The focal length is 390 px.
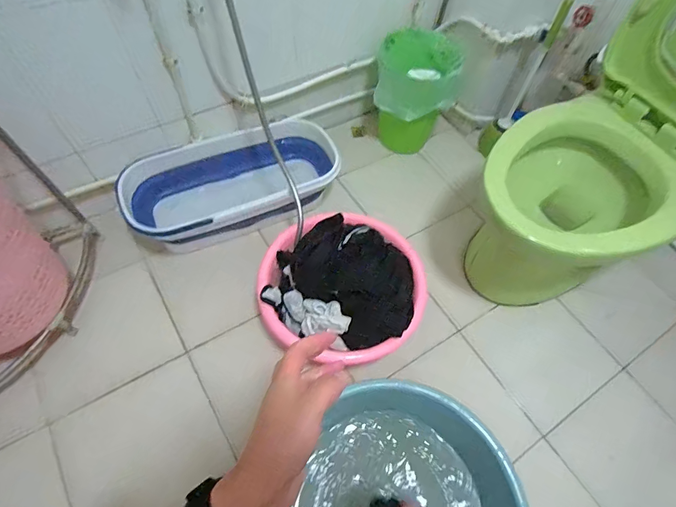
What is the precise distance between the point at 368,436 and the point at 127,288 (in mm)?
683

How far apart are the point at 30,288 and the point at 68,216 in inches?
12.66

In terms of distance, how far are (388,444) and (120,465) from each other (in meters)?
0.576

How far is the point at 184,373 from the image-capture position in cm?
90.9

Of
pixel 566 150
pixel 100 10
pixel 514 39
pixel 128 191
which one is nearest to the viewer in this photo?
pixel 100 10

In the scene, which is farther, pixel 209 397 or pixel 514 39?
pixel 514 39

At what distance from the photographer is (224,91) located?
103.8 cm

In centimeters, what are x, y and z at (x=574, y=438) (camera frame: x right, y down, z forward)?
(54.6, 42.8, 85.4)

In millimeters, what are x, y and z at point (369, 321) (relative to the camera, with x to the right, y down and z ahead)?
(68, 146, 816)

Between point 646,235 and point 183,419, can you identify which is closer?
point 646,235

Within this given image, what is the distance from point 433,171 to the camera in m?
1.305

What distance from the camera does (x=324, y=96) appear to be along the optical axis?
48.36 inches

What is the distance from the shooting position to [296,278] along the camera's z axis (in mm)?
846

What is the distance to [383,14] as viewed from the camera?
1.130 metres

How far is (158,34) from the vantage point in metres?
0.858

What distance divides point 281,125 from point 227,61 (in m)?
0.260

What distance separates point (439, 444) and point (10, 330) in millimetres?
900

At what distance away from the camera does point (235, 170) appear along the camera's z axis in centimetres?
115.5

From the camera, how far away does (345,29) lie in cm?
111.3

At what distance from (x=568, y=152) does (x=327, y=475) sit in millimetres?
882

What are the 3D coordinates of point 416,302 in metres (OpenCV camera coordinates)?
(0.175, 0.110, 0.852)

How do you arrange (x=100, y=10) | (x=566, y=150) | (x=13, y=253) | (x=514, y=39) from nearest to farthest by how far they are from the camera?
(x=13, y=253) < (x=100, y=10) < (x=566, y=150) < (x=514, y=39)

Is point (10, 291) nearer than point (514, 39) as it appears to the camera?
Yes
